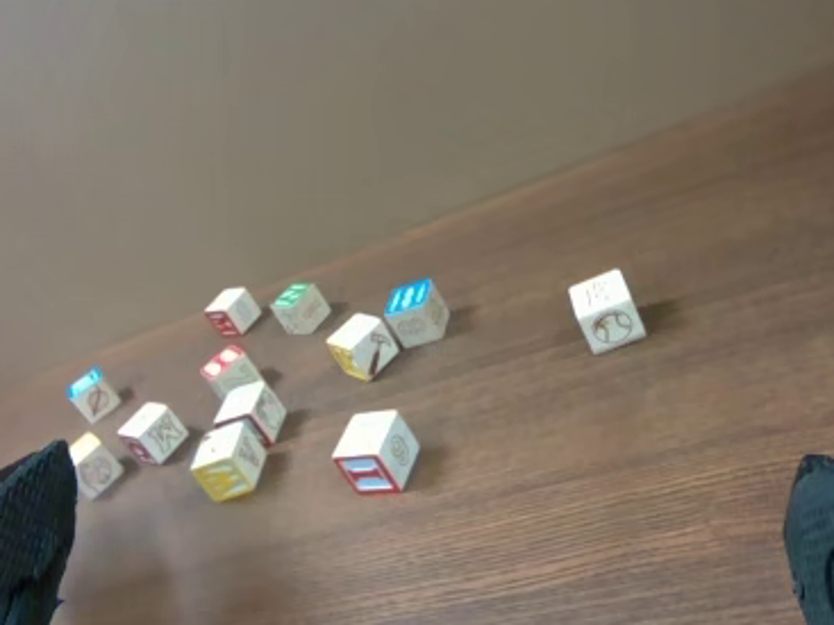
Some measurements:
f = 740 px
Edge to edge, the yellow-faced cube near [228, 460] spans four centimetres.
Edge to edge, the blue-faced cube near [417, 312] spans four centimetres.
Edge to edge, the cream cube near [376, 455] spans four centimetres.
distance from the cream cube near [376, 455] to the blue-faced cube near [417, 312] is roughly twelve centimetres
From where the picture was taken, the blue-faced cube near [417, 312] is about forty-seven centimetres away.
